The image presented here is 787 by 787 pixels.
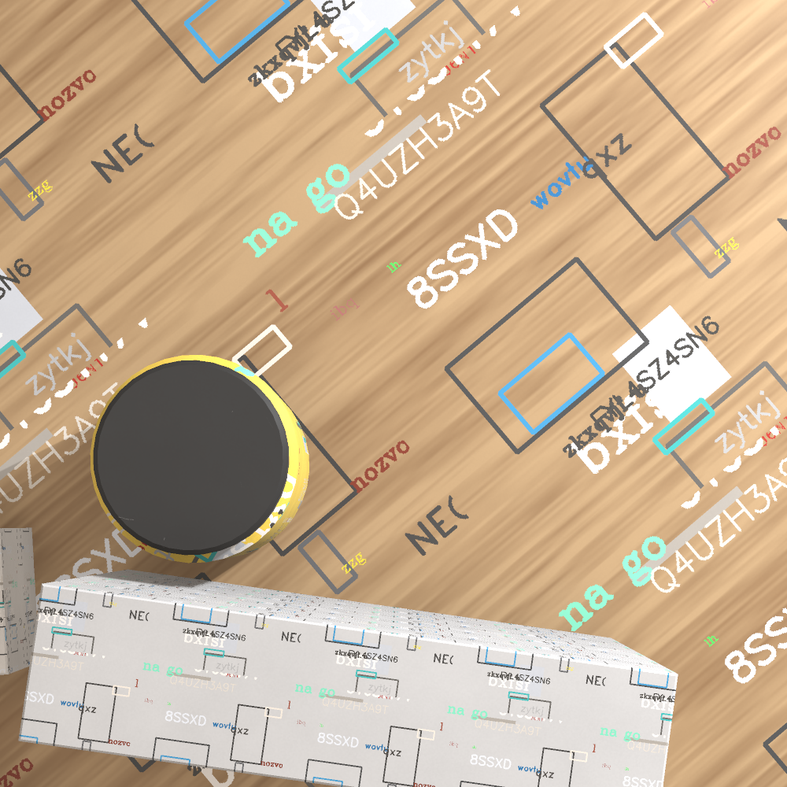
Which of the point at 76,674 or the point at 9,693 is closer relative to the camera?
the point at 76,674

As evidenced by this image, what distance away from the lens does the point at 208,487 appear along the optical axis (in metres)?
0.99

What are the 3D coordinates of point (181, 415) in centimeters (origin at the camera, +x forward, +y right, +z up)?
(99.2, -8.6, -0.9)

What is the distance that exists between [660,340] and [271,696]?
1.161 ft

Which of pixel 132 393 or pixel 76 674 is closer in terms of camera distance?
pixel 76 674

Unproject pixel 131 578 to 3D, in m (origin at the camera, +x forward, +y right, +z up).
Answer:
(1.027, -0.110, -0.077)

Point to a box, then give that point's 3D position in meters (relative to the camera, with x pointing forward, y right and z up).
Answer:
[337, 689], at (0.861, -0.020, -0.103)

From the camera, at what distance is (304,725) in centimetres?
86.0

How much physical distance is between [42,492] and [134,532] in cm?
16.2

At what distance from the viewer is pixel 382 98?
1.15 meters

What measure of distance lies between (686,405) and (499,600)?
0.12m

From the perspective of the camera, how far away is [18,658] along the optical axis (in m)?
1.07

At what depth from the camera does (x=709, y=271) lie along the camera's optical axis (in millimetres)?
1145

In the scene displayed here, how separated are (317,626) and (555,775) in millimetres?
98

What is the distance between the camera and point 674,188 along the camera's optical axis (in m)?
1.15

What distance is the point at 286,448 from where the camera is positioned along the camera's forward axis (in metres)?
0.99

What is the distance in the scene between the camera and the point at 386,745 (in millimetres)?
859

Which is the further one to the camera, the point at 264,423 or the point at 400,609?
the point at 400,609
